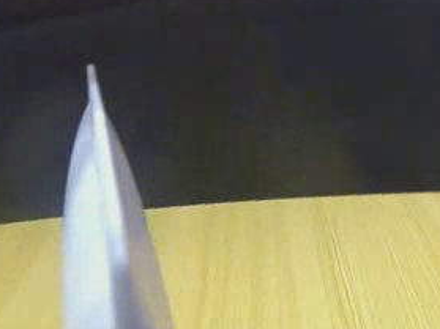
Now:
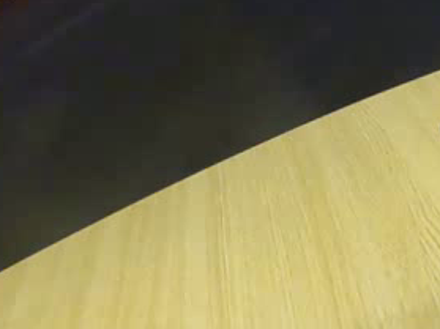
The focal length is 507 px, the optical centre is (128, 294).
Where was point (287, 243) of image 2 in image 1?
[418, 293]
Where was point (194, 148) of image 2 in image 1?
[324, 169]
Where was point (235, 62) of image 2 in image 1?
[420, 106]
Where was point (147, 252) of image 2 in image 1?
[240, 255]
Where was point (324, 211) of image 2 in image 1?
out of view
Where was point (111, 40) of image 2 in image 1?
[337, 28]
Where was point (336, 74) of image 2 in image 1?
out of view
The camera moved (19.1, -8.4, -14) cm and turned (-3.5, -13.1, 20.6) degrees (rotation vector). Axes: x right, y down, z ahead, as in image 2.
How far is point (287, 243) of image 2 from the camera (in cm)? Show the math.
Match in image 1: (418, 293)
Lens distortion: too large to triangulate
Depth: about 50.8 cm
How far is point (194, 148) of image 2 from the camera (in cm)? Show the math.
Match in image 1: (324, 169)
Lens distortion: too large to triangulate
Depth: about 63.7 cm
